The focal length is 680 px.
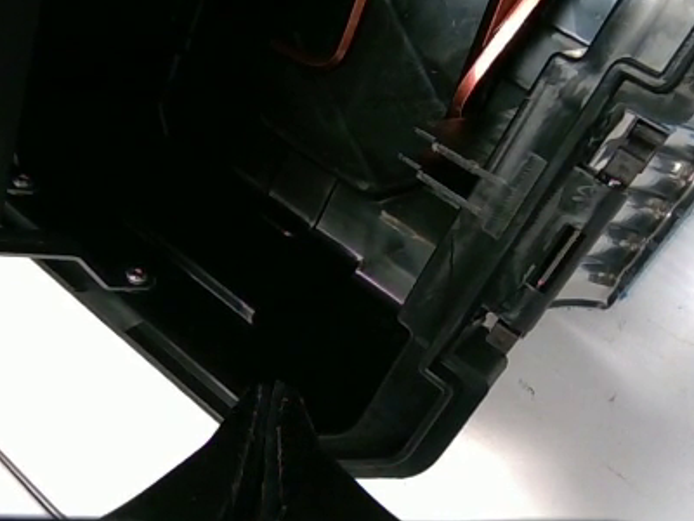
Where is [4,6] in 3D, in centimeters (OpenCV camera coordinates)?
(-7.8, -5.8, 15.4)

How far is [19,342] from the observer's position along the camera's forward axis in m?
0.434

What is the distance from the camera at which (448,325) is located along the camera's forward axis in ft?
0.546

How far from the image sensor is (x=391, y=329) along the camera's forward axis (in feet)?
0.894

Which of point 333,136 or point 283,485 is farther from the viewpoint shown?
point 333,136

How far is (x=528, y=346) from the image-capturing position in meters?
0.271

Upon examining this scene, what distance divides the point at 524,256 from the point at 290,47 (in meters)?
0.172

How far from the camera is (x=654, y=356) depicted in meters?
0.249

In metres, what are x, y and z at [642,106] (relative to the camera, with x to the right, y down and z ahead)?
(0.057, -0.030, 0.139)

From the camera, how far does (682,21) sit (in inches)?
5.25

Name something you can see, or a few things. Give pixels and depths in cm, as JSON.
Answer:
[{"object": "hex keys", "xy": [519, 0], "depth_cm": 23.3}]

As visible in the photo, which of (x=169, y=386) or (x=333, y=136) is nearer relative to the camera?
(x=333, y=136)

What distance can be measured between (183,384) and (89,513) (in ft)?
0.947

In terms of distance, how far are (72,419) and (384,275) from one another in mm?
256

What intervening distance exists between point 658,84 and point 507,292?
0.052 metres

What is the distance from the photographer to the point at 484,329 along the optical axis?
16.5 centimetres

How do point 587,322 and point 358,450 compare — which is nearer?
point 358,450

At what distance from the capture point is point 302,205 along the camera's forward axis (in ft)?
0.995
